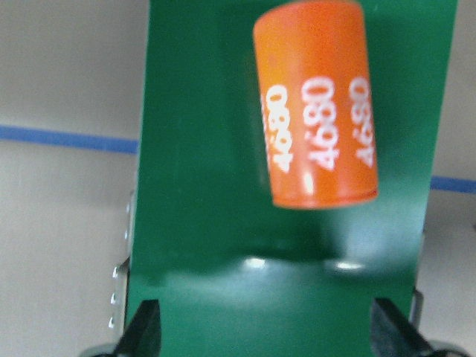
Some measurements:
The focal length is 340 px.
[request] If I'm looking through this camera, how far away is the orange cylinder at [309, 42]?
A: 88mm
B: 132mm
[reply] B
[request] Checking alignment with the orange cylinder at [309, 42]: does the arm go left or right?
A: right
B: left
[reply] A
